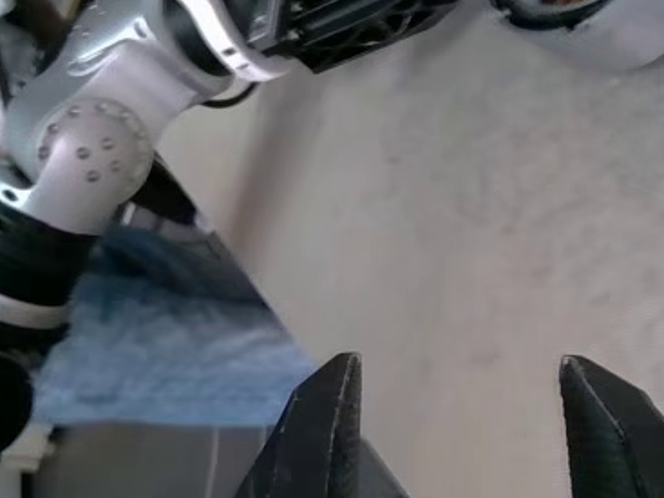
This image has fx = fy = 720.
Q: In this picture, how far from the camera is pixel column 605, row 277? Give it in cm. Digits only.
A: 20.1
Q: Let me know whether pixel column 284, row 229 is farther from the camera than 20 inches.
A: No
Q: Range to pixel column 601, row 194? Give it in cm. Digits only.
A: 20.9
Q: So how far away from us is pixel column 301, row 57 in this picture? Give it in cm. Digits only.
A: 29.5
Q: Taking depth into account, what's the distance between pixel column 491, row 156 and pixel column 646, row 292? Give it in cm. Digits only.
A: 8.3
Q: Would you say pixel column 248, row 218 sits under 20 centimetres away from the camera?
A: No
